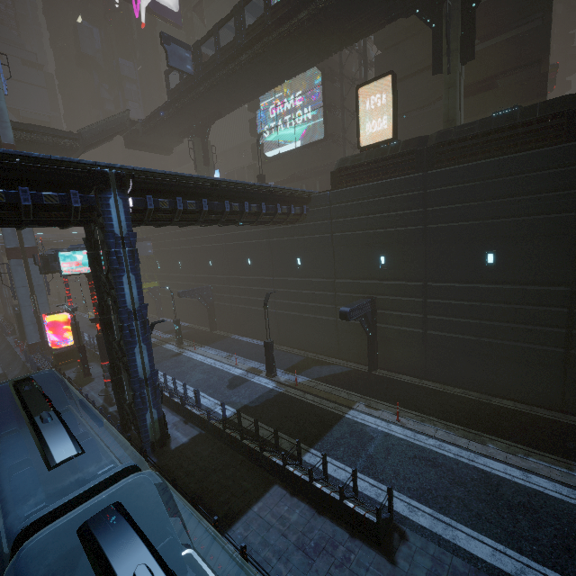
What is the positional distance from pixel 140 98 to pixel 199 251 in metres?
52.9

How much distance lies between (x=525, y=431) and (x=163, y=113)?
40036mm

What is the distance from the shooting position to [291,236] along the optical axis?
22.1 m

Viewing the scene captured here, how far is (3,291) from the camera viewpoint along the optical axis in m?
44.7

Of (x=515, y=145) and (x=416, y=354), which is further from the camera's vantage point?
(x=416, y=354)

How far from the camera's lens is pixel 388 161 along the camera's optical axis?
55.6 ft

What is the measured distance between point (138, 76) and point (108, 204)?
229ft

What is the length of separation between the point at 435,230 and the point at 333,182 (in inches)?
293

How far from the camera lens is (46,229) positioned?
3123 inches

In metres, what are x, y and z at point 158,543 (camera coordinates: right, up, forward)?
(-2.62, -5.18, 5.85)

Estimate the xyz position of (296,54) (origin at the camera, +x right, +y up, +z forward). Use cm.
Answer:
(67, 1828, 2255)

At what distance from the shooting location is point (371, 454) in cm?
1184

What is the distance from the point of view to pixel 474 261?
48.4 ft

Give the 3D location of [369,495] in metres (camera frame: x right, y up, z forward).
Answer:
(2.82, -7.17, 9.96)

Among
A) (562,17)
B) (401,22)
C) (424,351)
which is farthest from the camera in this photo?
(562,17)

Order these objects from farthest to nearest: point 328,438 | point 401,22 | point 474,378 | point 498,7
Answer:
point 401,22, point 498,7, point 474,378, point 328,438

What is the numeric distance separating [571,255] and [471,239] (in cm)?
380

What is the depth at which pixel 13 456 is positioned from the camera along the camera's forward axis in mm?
7871

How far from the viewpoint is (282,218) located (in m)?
18.9

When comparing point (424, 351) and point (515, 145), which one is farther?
point (424, 351)

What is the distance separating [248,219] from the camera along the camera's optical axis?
17.0m

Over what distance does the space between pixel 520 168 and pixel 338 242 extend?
32.3ft

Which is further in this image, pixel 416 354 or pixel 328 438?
pixel 416 354
